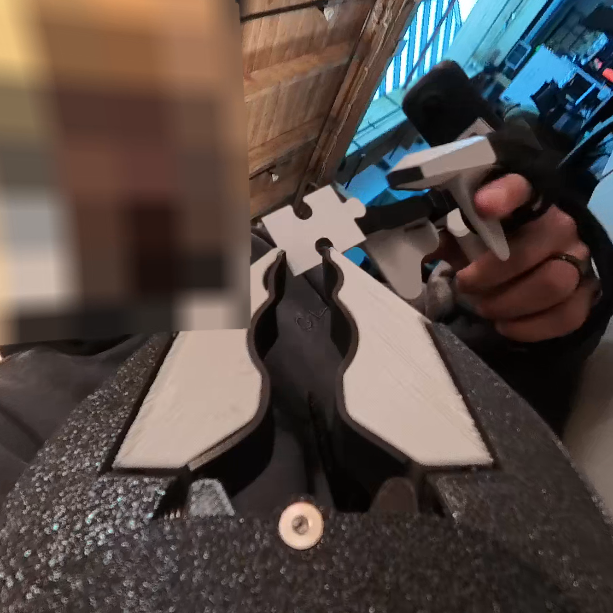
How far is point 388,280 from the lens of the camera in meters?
0.214

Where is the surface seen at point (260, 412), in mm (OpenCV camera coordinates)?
(-9, 20, 73)

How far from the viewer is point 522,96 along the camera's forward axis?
4.669 metres

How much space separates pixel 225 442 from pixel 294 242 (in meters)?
0.098

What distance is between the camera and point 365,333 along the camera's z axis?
0.302 ft

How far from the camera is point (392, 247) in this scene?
22.0 centimetres

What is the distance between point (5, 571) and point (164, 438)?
0.083 feet

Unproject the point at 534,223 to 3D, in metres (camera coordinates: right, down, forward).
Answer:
(0.128, -0.047, 0.205)

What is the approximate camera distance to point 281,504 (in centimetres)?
35.0

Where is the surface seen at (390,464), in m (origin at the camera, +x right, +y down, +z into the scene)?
(0.015, 0.028, 0.067)

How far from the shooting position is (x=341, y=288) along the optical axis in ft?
0.353

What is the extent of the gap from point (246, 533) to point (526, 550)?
0.129 ft

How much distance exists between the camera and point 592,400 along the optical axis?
0.231 metres

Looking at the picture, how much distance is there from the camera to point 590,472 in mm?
194

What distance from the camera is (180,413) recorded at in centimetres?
7.3
